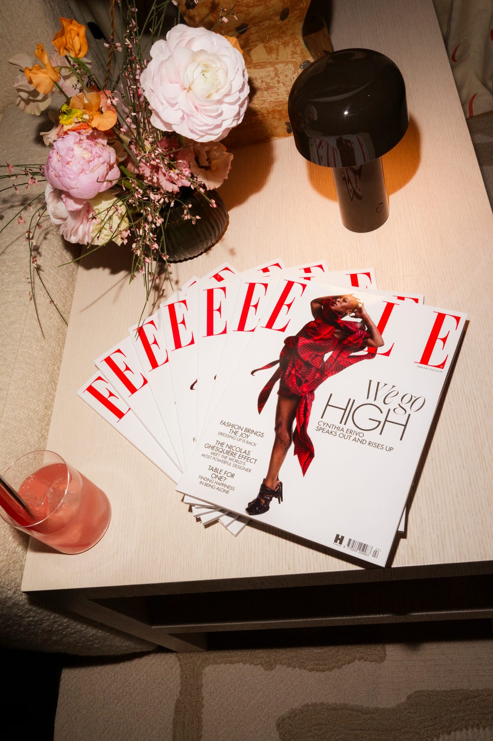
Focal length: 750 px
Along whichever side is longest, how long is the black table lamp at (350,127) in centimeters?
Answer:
Around 18.4 centimeters, longest side.
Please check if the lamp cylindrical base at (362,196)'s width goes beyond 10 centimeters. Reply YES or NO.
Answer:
NO
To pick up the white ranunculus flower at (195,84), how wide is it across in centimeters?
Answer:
I'd put it at 10.4 centimeters.
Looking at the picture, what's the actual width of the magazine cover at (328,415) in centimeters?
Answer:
Approximately 21.2 centimeters.
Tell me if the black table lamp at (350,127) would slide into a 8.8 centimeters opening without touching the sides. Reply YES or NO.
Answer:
NO
